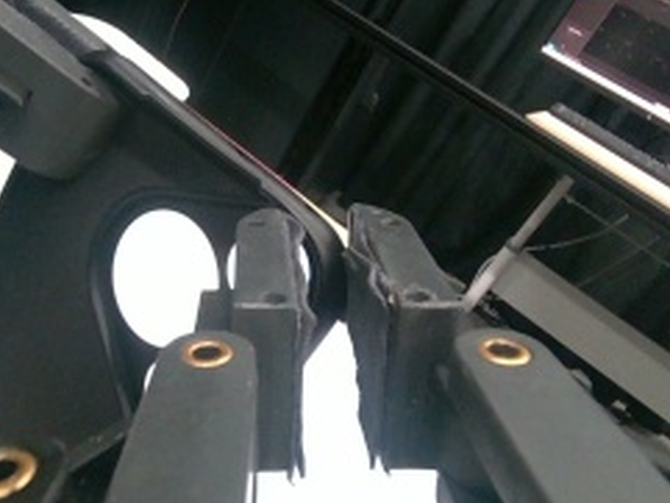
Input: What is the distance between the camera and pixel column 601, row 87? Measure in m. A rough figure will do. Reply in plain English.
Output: I'd estimate 1.6 m.
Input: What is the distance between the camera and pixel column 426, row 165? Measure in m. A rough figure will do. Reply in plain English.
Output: I'd estimate 2.2 m.
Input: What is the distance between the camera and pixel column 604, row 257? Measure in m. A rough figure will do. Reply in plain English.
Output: I'd estimate 1.9 m.
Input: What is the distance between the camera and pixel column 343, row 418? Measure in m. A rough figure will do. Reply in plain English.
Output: I'd estimate 0.3 m.
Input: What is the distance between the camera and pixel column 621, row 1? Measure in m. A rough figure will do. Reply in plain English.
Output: I'd estimate 1.5 m.
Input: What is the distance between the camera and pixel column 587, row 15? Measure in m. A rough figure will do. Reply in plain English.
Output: I'd estimate 1.5 m.
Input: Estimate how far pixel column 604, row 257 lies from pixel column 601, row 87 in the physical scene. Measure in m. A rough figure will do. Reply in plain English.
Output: I get 0.6 m.
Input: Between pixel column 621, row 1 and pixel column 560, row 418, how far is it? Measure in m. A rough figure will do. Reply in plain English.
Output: It comes to 1.7 m.
